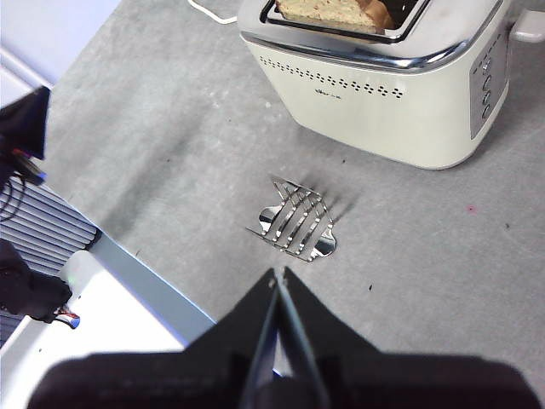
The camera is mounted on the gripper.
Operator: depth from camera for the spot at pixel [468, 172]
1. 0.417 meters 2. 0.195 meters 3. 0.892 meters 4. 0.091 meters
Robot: 1. 0.417 meters
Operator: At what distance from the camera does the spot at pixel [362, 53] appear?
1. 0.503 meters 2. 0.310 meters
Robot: 2. 0.310 meters
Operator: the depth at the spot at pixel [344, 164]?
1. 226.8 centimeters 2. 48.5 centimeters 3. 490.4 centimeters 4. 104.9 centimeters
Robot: 2. 48.5 centimeters
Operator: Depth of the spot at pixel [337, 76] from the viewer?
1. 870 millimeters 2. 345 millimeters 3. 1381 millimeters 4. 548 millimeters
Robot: 2. 345 millimeters
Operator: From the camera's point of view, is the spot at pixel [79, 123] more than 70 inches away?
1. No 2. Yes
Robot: 1. No
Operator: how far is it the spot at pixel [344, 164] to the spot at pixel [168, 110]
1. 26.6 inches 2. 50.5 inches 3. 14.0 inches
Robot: 3. 14.0 inches
